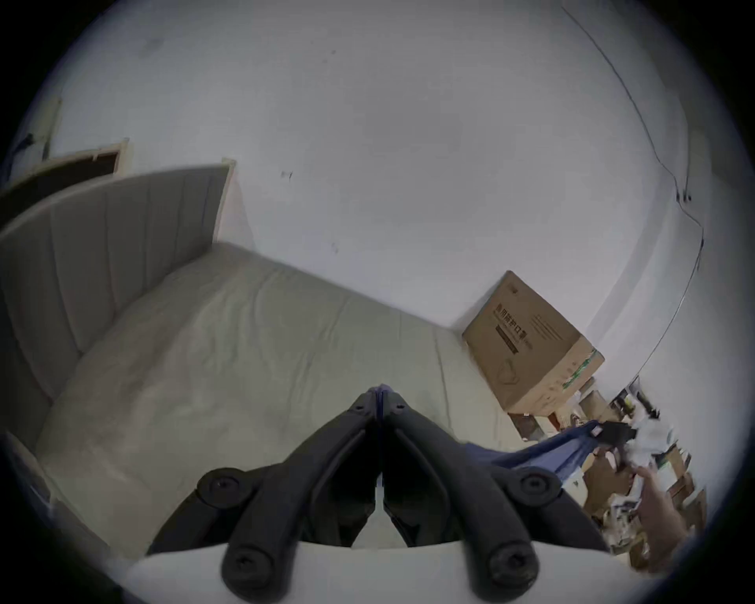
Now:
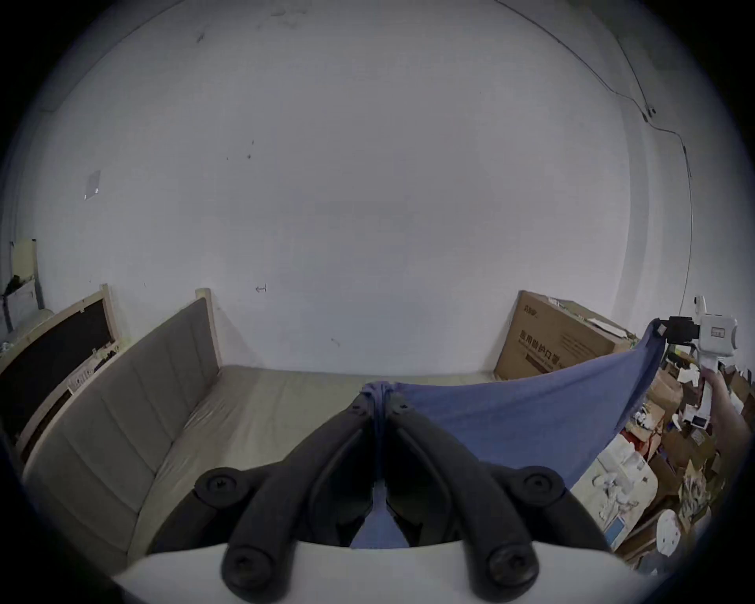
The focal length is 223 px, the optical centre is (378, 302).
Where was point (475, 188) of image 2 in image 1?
[502, 166]
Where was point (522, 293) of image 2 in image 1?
[509, 272]
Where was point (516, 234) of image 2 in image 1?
[521, 219]
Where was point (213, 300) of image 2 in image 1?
[234, 172]
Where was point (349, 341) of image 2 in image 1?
[347, 251]
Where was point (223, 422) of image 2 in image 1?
[204, 284]
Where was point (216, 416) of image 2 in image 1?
[198, 277]
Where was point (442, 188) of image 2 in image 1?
[476, 154]
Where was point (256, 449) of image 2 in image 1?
[232, 314]
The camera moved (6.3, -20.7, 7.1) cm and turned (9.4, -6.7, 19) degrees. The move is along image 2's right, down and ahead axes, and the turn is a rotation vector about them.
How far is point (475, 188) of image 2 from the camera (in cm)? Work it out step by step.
Same point in image 1: (502, 166)
Lens distortion: too large to triangulate
Depth by eye ≈ 83.3 cm
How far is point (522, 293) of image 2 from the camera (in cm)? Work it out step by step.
Same point in image 1: (509, 272)
Lens distortion: too large to triangulate
Depth by eye ≈ 103.8 cm
